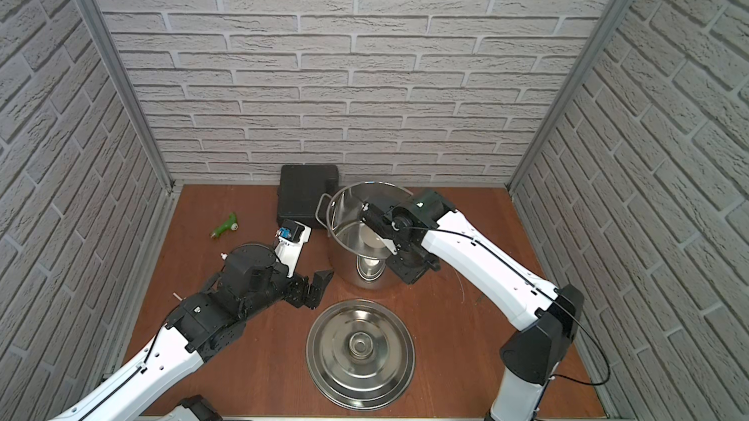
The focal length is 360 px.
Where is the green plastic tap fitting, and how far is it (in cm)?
(230, 223), 109.7 cm
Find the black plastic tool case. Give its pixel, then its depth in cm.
(301, 186), 116.0 cm
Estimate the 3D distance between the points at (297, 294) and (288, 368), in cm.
32.5
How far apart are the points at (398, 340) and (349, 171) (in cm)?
57.7
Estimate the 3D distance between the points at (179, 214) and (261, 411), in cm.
64.9
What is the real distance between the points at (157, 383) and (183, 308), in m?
0.10
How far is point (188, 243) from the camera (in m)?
1.09
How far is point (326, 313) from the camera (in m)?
0.94
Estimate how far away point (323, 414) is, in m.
0.79
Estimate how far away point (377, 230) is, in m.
0.64
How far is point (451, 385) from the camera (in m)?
0.84
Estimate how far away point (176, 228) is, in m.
1.12
